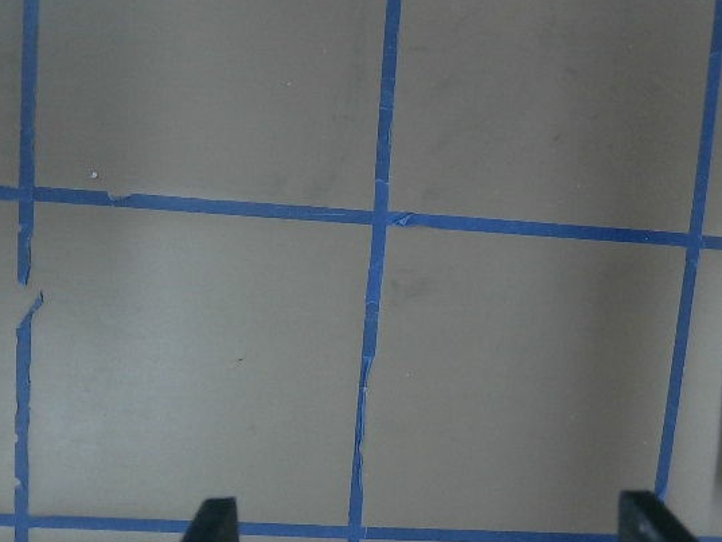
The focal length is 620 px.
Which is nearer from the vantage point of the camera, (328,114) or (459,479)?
(328,114)

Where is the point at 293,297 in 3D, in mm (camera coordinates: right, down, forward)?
(-48, 19, 450)

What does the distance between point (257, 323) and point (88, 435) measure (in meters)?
0.147

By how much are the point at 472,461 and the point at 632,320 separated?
16.2cm

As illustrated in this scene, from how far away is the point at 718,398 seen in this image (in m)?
0.471

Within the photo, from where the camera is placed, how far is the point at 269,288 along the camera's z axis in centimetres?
44.9

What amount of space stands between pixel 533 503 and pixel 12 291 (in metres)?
0.412

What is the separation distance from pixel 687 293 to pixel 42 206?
47.1cm

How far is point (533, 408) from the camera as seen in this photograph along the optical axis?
0.466 meters

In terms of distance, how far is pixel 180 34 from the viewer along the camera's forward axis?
0.428 metres

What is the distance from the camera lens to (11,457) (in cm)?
45.4

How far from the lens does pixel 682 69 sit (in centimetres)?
44.3

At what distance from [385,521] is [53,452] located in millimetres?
249

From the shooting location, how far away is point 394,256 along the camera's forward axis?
45.0cm

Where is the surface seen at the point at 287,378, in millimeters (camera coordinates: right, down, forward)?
(-54, 79, 456)

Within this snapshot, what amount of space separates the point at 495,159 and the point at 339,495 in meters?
0.275

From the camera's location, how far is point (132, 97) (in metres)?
0.431

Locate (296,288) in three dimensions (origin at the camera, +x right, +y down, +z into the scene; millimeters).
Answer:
(-46, 13, 449)

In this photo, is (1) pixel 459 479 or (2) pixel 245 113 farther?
(1) pixel 459 479

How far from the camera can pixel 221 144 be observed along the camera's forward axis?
43.6 centimetres

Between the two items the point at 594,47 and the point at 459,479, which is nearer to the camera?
the point at 594,47
